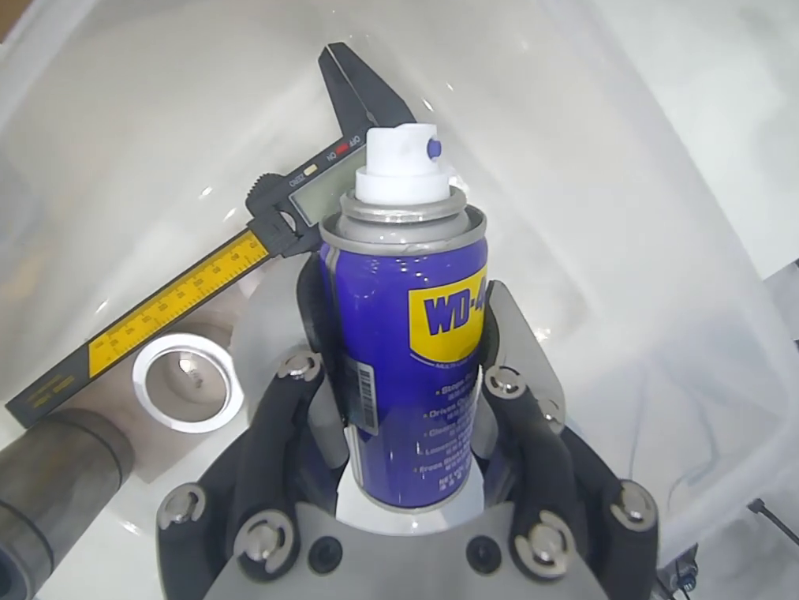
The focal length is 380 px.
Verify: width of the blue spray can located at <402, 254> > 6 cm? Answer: No
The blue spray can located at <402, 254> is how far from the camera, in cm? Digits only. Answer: 9.2
